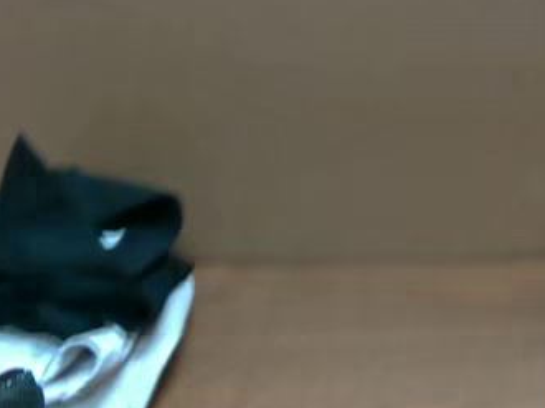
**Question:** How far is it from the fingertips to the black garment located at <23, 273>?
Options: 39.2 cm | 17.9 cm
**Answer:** 39.2 cm

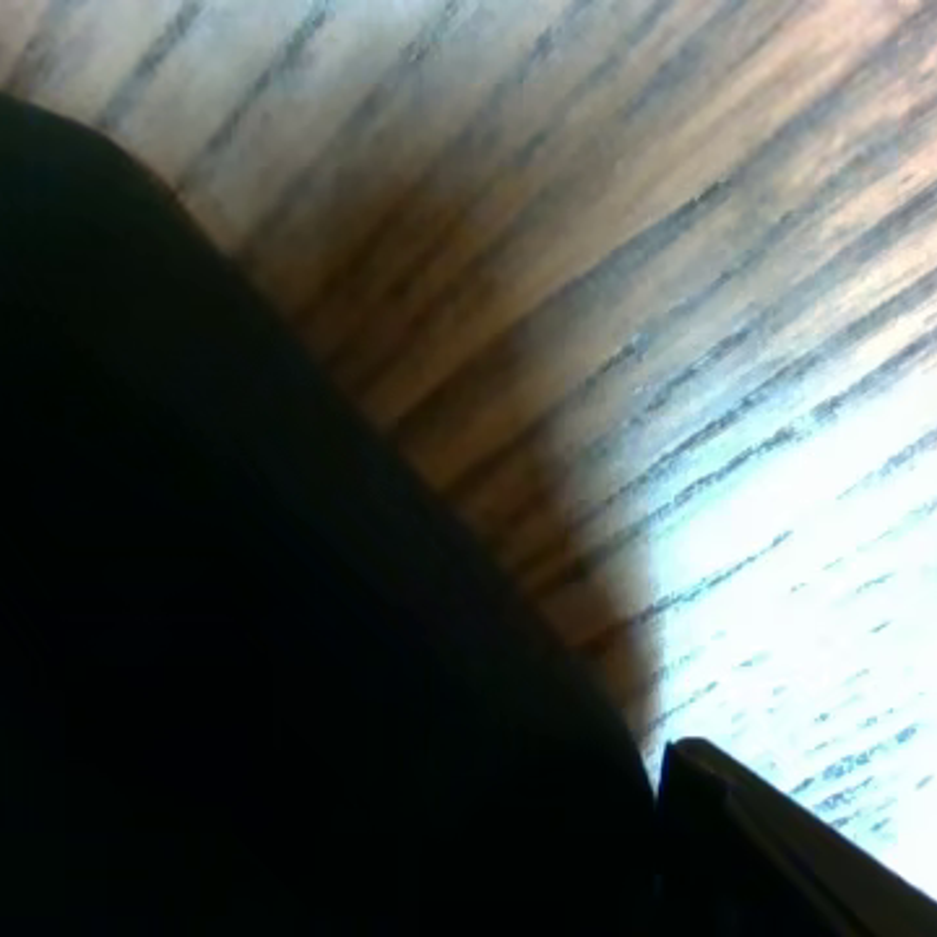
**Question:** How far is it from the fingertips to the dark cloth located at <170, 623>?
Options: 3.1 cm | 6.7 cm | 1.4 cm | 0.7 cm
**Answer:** 3.1 cm

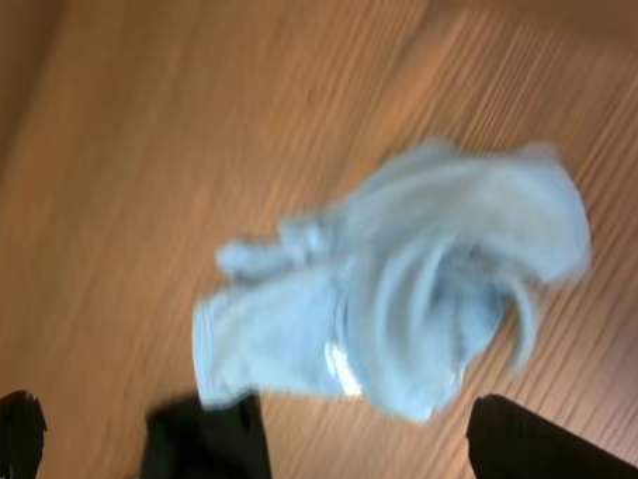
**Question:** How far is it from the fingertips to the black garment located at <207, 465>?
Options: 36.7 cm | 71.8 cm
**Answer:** 36.7 cm

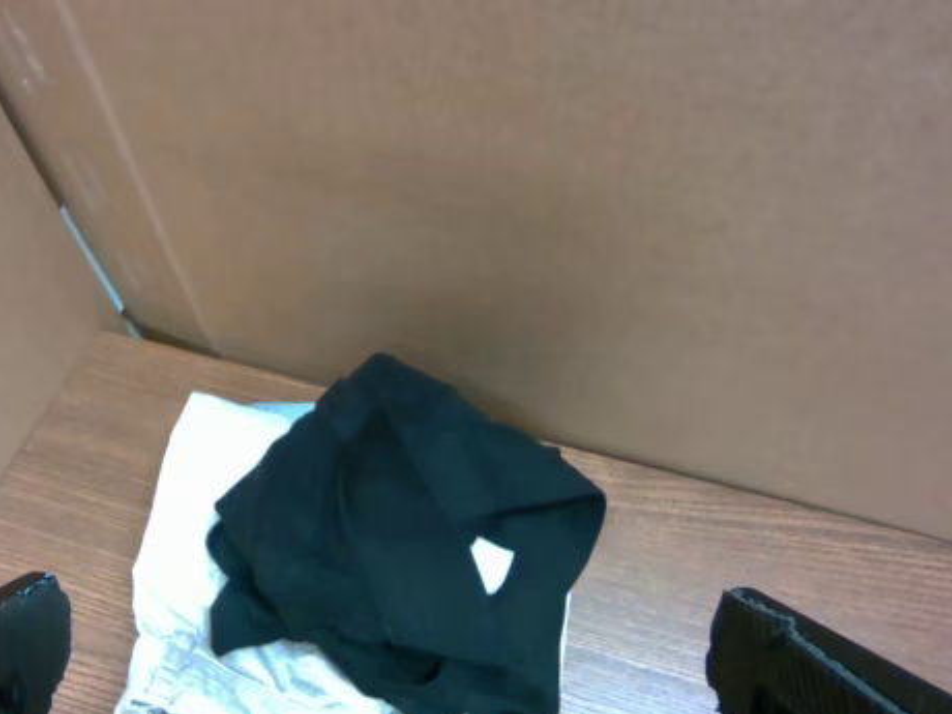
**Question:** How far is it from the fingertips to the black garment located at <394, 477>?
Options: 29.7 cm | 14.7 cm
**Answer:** 29.7 cm

